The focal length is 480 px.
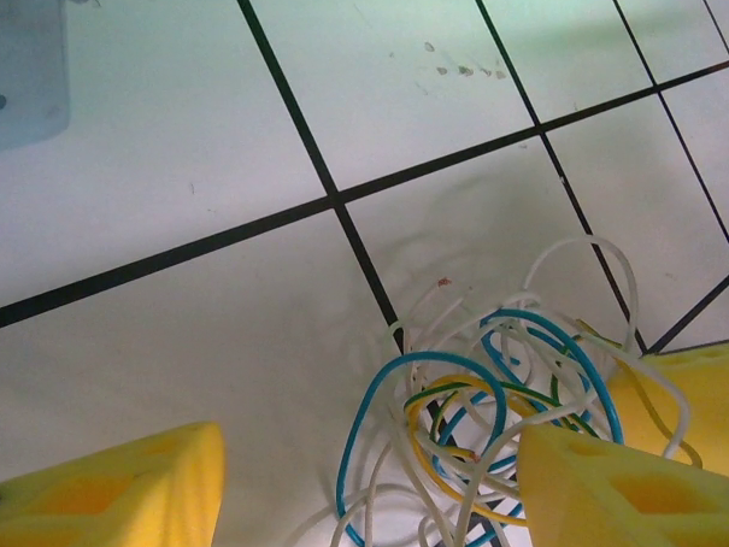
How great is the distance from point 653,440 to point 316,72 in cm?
14.6

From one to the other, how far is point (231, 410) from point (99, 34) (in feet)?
0.324

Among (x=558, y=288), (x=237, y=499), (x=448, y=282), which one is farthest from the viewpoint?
(x=558, y=288)

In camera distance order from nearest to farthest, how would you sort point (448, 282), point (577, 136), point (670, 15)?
1. point (448, 282)
2. point (577, 136)
3. point (670, 15)

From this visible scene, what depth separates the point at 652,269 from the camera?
20.3cm

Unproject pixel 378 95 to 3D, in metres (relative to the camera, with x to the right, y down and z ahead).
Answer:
(0.005, -0.058, 0.155)

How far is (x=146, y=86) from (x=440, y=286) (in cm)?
9.9

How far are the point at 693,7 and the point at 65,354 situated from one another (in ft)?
1.182

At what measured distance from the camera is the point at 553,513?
7.9 cm

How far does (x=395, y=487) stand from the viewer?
127 millimetres

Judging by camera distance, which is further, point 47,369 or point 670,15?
point 670,15

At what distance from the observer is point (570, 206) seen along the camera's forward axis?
7.37 inches

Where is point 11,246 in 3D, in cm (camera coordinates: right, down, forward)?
(-7.5, -0.6, 10.0)

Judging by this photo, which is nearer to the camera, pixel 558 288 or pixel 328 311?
pixel 328 311

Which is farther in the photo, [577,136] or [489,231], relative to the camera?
[577,136]

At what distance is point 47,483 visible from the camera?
0.223 ft

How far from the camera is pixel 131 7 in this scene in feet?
0.404

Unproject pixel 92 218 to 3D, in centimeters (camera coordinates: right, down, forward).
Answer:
(-6.2, -1.3, 10.8)

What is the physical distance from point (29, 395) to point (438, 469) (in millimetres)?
97

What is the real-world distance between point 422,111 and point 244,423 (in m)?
0.114

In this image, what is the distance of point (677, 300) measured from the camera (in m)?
0.207

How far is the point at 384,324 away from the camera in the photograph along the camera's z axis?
0.450 feet

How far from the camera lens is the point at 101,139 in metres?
0.113
